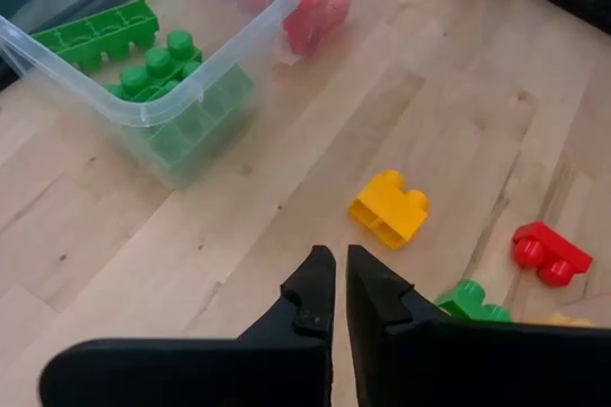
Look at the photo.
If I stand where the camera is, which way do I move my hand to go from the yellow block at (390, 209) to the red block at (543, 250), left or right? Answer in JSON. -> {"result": "right"}
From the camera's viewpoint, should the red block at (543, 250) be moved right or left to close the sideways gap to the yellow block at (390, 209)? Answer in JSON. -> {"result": "left"}
